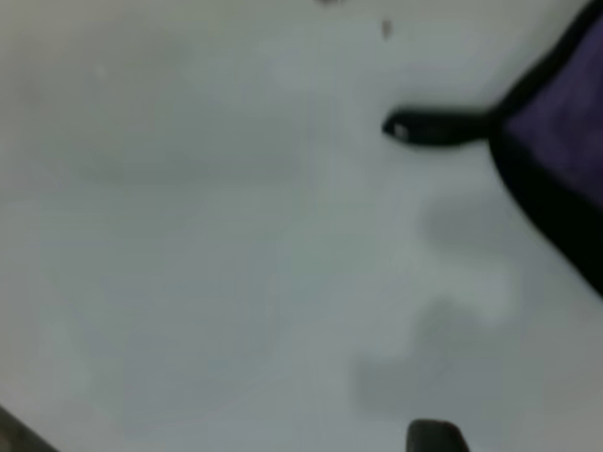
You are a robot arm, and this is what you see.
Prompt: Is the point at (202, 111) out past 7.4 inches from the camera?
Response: Yep.

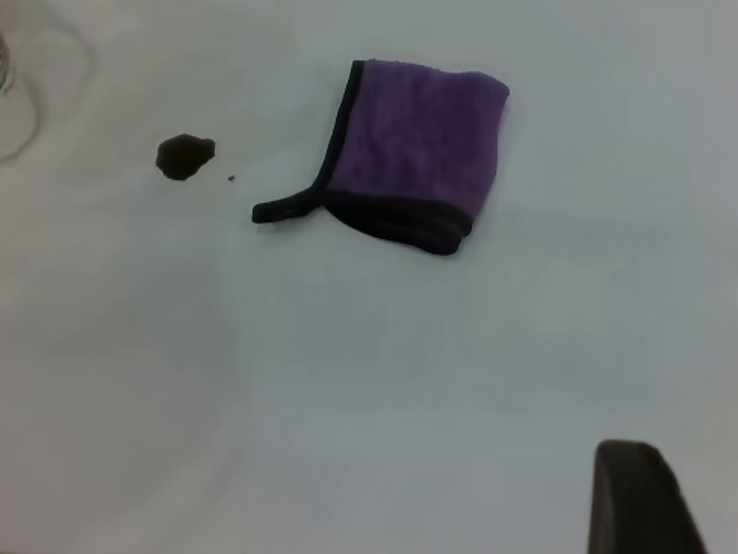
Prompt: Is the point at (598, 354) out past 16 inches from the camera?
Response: Yep.

